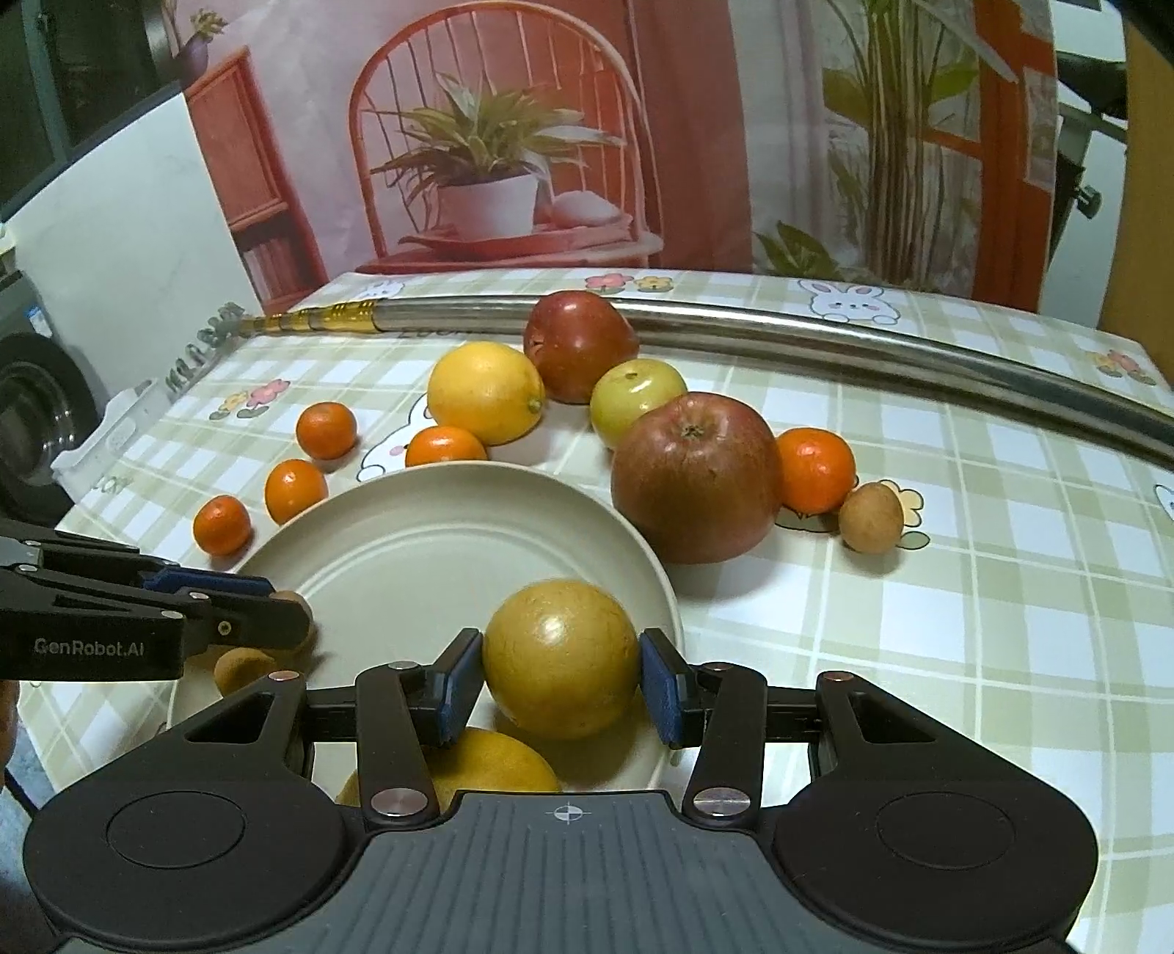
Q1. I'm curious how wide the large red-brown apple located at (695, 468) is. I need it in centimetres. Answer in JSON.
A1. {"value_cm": 6.2}

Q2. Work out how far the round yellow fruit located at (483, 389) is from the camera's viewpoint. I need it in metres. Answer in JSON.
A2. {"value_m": 0.257}

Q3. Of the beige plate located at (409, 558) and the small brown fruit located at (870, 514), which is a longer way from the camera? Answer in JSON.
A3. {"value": "beige plate"}

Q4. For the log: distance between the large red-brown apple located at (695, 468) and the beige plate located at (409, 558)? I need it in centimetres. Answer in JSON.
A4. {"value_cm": 12.8}

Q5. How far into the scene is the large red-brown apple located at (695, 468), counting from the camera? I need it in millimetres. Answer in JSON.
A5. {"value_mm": 182}

